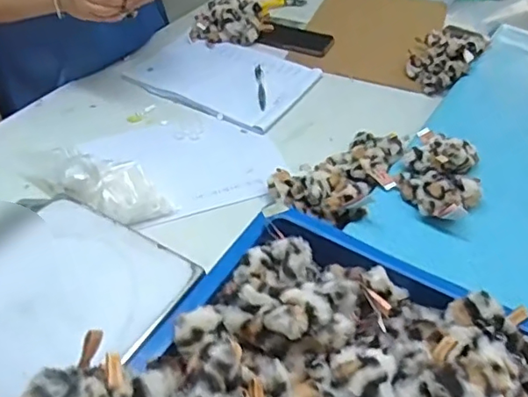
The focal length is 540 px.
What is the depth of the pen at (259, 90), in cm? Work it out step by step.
Edges: (257, 64), (264, 111)
Real span across the view ≈ 8.2 cm
Span in pixels = √((264 - 257)² + (111 - 64)²) = 48 px
Depth = focal length × real span / span in pixels = 540 × 8.2 / 48 = 92.2 cm
